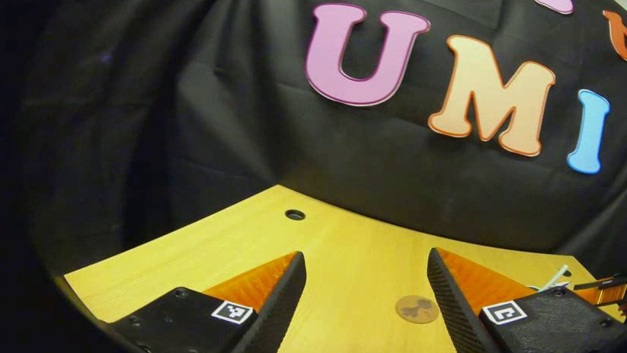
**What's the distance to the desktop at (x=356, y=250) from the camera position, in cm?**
52.3

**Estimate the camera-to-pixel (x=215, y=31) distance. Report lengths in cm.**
64.8

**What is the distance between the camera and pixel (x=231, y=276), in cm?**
37.5

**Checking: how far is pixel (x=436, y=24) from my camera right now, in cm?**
45.5

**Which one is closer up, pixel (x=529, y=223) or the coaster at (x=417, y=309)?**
coaster at (x=417, y=309)

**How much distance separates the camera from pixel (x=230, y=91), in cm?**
69.8

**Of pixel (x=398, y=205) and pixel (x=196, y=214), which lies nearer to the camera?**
pixel (x=398, y=205)

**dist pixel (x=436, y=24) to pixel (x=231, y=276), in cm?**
78.9

